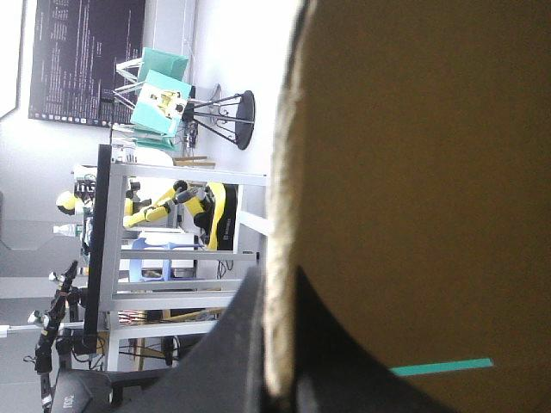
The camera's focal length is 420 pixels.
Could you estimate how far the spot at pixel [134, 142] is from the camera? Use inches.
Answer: Roughly 131.1 inches from the viewpoint.
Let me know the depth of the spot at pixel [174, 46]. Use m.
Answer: The camera is 4.966 metres from the spot at pixel [174, 46].
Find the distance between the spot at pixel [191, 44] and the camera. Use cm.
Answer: That's 500.8 centimetres.
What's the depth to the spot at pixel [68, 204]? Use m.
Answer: It's roughly 3.178 metres from the lens.
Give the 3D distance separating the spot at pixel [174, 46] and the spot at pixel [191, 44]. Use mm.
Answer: They're about 201 millimetres apart.
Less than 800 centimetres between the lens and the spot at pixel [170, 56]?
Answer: yes
